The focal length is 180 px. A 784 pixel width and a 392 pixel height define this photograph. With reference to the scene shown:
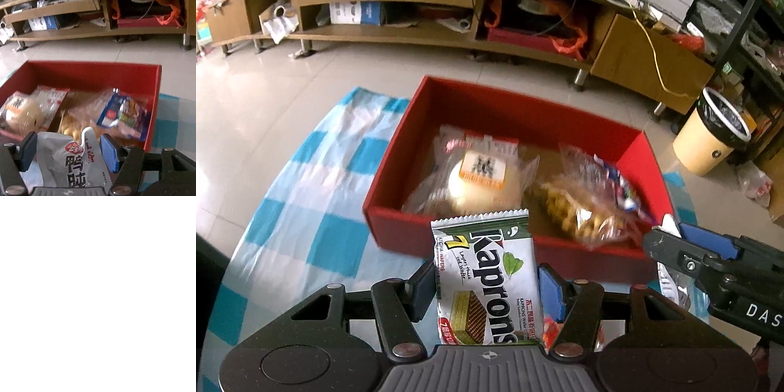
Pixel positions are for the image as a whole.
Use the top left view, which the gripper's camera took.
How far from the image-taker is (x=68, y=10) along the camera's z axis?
2.772 ft

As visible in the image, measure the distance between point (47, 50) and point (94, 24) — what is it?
0.360 m

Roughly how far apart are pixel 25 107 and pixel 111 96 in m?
0.131

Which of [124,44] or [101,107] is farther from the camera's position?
[124,44]

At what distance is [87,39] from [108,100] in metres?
0.939

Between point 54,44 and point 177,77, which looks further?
point 54,44

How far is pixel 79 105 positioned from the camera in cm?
33.1

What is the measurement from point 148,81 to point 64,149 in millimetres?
221

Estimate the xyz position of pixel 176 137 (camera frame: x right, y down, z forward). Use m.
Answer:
(0.122, 0.059, 0.259)

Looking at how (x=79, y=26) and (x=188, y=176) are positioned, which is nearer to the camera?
(x=188, y=176)

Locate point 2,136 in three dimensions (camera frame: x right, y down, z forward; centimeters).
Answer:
(-13.8, 5.9, 23.7)

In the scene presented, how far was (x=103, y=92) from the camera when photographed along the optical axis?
0.335 metres

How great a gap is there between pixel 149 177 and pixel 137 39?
36.19 inches

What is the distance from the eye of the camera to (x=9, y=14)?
3.282ft

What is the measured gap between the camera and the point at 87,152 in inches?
5.05

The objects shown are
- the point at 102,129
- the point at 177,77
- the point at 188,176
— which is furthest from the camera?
the point at 177,77

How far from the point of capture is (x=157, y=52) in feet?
2.936

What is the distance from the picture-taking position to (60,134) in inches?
5.25

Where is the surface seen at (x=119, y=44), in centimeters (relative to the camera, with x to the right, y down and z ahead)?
(12.9, -30.1, 101.3)

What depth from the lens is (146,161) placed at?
0.286 feet

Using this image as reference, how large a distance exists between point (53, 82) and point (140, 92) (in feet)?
0.601

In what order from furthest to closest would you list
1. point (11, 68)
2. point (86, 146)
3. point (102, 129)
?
1. point (11, 68)
2. point (102, 129)
3. point (86, 146)

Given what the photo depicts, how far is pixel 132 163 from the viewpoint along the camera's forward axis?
80 millimetres
